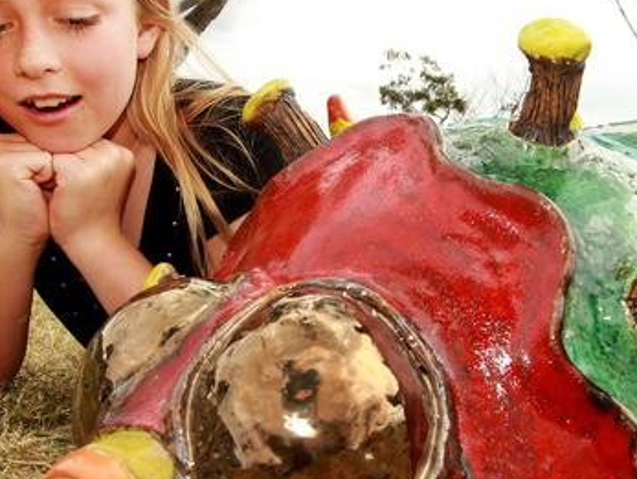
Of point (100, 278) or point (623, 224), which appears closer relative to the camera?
point (623, 224)

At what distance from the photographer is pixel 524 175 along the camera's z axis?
4.67 feet

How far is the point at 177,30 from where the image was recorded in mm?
2450

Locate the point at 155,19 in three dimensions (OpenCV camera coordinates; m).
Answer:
(-0.37, -0.49, 2.39)

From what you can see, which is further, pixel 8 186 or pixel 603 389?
pixel 8 186

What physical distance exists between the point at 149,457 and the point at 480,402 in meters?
0.39

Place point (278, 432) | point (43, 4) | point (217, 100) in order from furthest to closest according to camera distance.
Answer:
point (217, 100), point (43, 4), point (278, 432)

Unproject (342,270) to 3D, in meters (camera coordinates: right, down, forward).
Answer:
(0.03, 0.04, 1.34)

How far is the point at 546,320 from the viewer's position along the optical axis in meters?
1.28

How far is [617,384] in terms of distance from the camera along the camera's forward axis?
129 centimetres

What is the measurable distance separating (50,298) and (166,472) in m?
1.65

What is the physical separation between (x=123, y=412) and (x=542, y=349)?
50 cm

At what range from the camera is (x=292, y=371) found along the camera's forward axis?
1.11m

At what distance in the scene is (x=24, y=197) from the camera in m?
2.09

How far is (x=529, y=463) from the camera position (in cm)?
125

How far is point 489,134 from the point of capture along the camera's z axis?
148cm

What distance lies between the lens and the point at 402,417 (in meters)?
1.14

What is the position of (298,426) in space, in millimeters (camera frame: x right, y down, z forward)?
(-21, 194, 1098)

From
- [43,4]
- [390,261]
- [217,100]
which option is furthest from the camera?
[217,100]

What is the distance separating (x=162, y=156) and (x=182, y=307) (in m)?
1.12

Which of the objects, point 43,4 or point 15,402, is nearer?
point 43,4

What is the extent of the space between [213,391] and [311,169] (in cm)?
49

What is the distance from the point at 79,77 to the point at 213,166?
425 millimetres
